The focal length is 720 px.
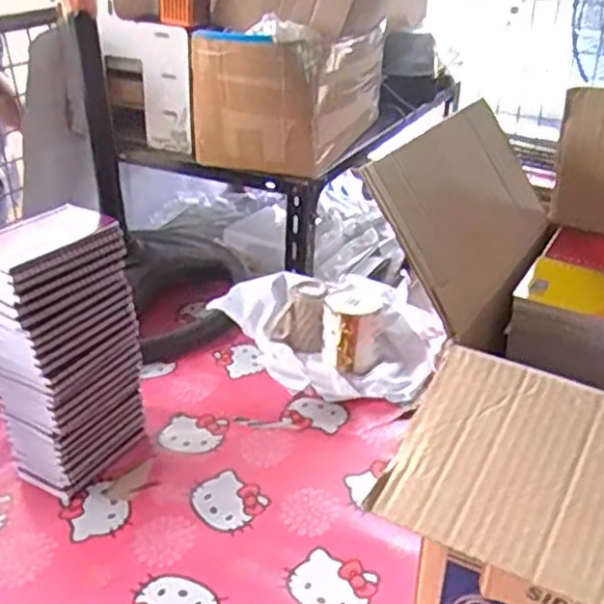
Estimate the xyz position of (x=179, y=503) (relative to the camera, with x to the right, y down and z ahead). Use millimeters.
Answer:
(-132, 218, 776)

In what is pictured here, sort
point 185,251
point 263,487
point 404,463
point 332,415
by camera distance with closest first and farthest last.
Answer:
point 404,463 < point 263,487 < point 332,415 < point 185,251

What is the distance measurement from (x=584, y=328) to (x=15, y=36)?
1079 mm

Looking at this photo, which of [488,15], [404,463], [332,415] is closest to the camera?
[404,463]

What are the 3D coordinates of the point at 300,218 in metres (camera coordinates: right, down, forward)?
(-0.002, -0.138, 1.183)

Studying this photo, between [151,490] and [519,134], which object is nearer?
[151,490]

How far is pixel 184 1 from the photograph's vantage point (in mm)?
1204

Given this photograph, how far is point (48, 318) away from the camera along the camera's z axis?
2.296 feet

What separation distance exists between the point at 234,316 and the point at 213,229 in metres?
0.458

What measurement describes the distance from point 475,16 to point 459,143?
1.252 m

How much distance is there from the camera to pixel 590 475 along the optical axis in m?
0.427

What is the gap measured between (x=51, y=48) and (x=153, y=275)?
46.4 centimetres

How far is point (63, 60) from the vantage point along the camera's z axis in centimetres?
127.1

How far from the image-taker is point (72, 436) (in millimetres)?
766

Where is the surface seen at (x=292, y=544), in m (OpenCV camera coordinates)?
(-0.009, 0.246, 0.725)

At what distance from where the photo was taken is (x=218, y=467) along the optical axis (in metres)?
0.824

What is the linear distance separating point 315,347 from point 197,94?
19.33 inches

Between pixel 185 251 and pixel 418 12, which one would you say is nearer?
pixel 185 251

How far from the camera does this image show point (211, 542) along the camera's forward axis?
0.729m

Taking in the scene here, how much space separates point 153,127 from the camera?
4.224 feet

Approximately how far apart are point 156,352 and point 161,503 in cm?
27.4

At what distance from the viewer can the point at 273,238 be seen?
4.816ft

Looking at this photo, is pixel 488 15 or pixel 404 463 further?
pixel 488 15
